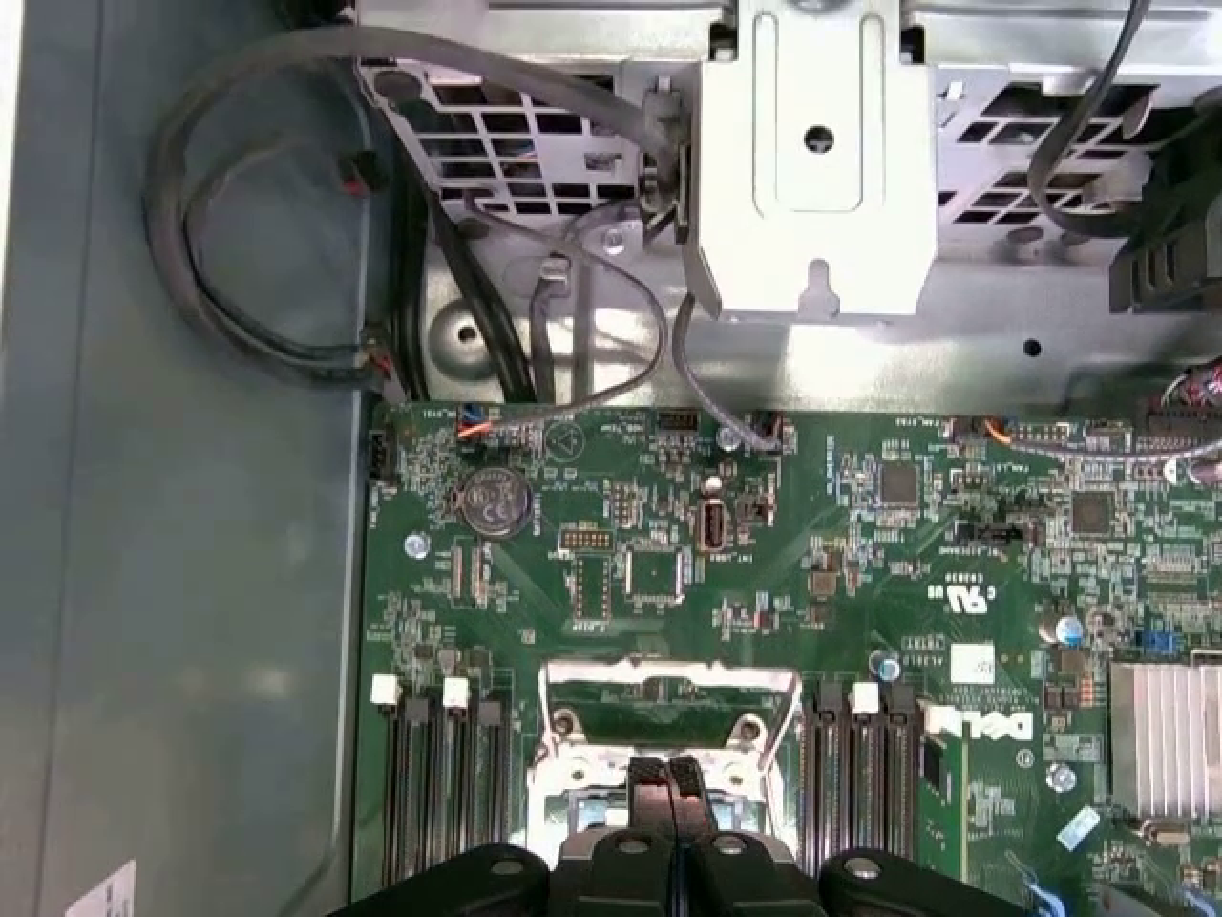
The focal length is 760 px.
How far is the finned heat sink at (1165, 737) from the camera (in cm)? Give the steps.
Actual span ≈ 4.4 cm
Opposite edges: (1165, 663), (1165, 816)
Span in pixels = 816 - 663 = 153 px
Depth = focal length · actual span / span in pixels = 760 · 4.4 / 153 = 21.9 cm
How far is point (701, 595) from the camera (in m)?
0.23
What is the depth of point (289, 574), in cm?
18.8
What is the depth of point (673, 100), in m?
0.17
